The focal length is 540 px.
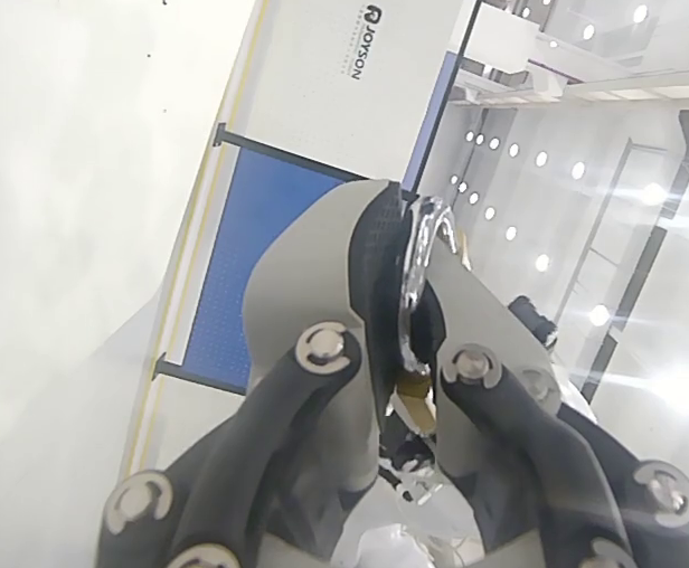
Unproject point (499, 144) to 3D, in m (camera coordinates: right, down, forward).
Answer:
(2.684, -2.420, 8.949)

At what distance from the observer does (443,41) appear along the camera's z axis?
9.578ft

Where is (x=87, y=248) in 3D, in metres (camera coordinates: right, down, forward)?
(-0.185, -0.026, 0.413)

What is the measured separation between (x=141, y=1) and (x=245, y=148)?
3.00 meters

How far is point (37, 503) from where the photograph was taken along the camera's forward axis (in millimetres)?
2402

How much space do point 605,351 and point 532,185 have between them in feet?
9.51

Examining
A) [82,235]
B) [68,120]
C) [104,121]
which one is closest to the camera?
[68,120]

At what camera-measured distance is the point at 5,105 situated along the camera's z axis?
0.25 meters

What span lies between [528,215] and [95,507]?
6901 millimetres

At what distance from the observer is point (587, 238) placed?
7.14 m

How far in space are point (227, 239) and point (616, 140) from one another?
5954 millimetres

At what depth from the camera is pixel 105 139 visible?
36.7cm

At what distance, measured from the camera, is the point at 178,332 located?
144.09 inches

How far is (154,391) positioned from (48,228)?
12.246ft

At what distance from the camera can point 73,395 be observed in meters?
2.40

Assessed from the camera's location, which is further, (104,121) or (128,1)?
(104,121)

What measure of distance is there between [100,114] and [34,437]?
2.16 m

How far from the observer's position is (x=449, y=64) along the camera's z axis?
2974 mm

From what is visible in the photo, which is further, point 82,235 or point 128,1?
point 82,235

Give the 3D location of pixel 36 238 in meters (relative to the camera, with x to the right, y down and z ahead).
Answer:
(-0.179, -0.027, 0.333)

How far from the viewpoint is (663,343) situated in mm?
5958

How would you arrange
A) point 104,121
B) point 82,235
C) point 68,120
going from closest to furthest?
point 68,120
point 104,121
point 82,235

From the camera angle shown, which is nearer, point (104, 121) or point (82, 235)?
point (104, 121)
